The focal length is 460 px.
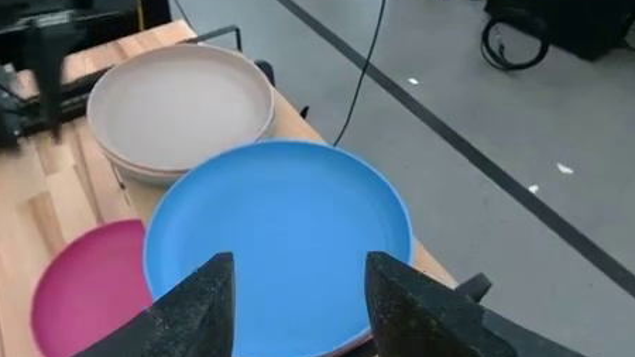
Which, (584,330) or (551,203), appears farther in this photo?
(551,203)

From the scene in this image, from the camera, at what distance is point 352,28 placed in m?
2.675

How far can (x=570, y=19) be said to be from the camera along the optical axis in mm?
2484

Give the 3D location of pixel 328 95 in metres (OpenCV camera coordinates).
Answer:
(0.044, -0.405, 2.259)

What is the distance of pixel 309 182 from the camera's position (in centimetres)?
40.7

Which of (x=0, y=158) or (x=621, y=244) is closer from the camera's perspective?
(x=0, y=158)

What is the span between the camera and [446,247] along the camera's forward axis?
168.2 centimetres

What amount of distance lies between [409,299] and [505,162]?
2.047m

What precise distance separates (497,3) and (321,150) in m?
2.646

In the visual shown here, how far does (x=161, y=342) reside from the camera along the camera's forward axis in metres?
0.060

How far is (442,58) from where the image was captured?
98.25 inches

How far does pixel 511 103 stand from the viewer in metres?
2.257

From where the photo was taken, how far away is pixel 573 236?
1751 millimetres

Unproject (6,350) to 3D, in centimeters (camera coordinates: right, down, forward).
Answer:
(-34.2, 19.0, 45.6)

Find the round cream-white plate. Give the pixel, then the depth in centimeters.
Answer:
(182, 106), 50.3 centimeters

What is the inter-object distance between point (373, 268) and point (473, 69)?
2.520 m

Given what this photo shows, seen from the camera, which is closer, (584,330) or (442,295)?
(442,295)

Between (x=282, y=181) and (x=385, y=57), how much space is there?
221.6 cm
